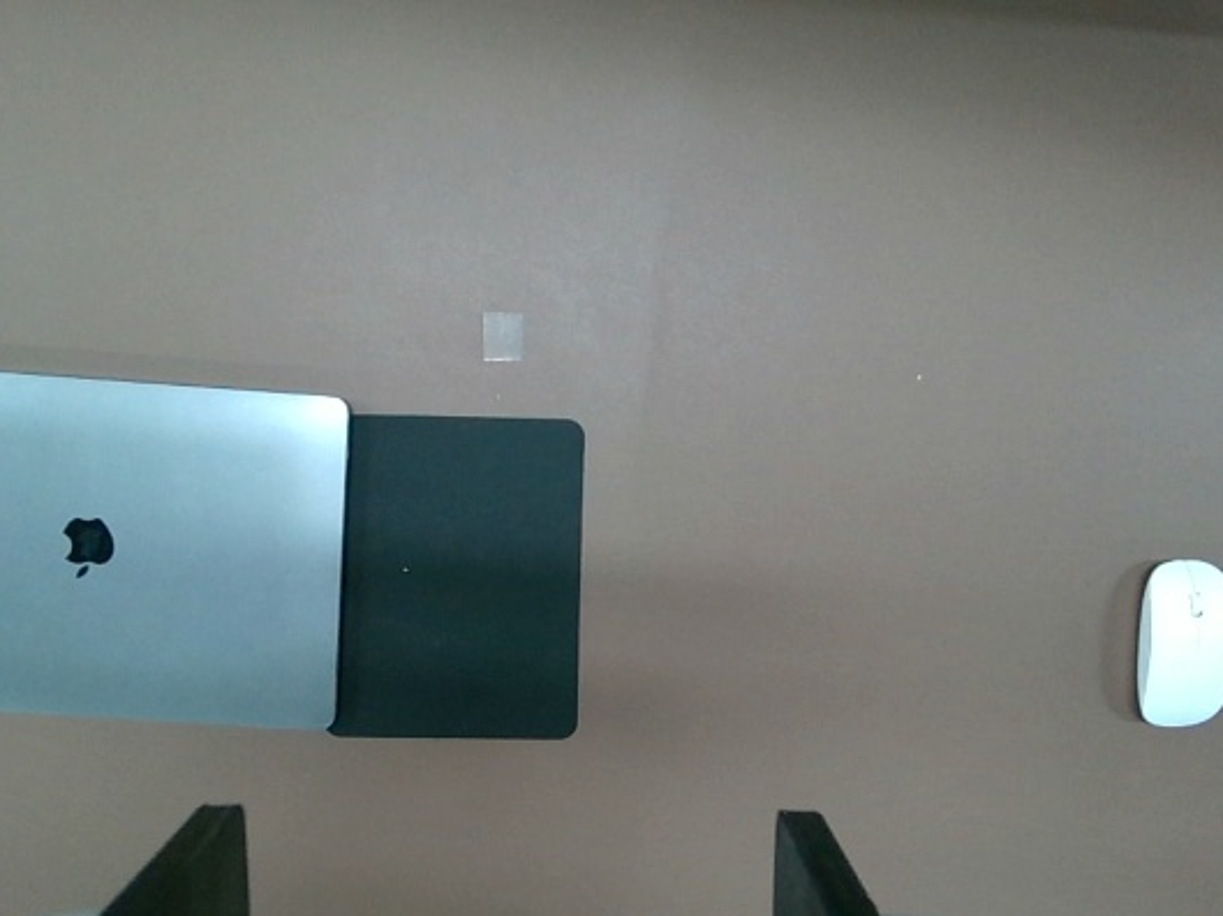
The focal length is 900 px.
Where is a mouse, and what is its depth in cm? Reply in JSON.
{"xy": [1182, 644], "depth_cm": 57.4}
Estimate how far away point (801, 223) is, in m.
0.560
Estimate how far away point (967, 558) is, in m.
0.585
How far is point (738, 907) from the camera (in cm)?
60.0
